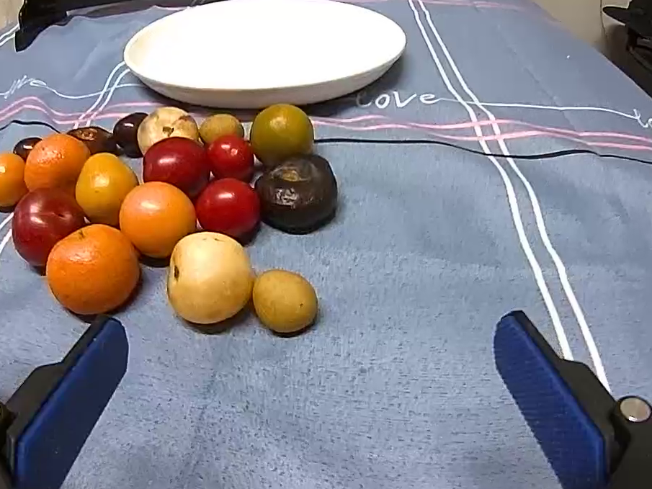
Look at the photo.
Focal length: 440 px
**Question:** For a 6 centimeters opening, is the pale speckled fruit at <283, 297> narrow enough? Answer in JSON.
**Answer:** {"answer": true}

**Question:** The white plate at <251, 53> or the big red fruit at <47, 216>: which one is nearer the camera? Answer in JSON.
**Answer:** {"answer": "big red fruit"}

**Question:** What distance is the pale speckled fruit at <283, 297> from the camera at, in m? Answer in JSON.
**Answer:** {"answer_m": 0.172}

